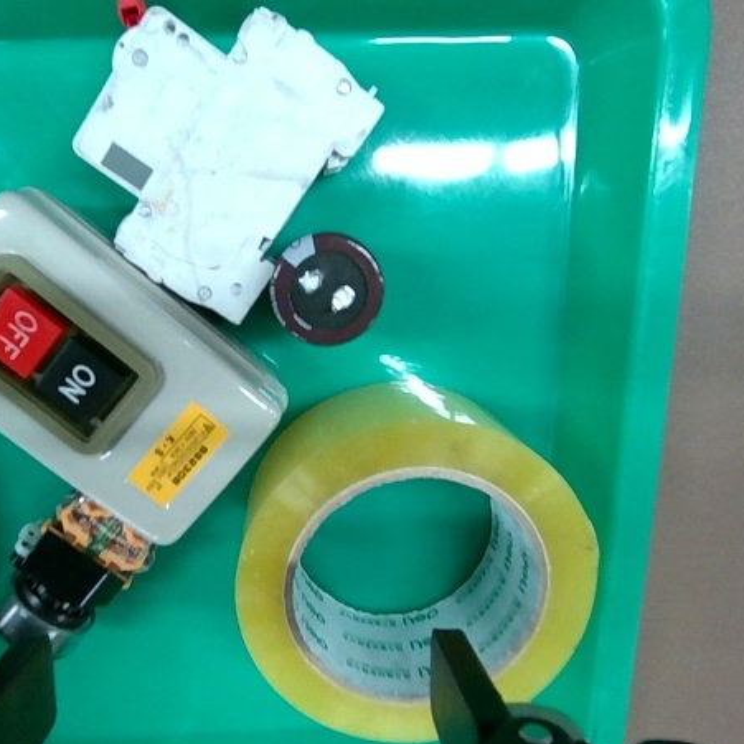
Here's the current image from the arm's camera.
The width of the small dark round cap is 3.0 cm.
Between the white breaker near (226, 157) and the grey switch box near (91, 385), the distance is 7.3 cm.
From where the picture was taken, the white breaker is about 17.6 cm away.
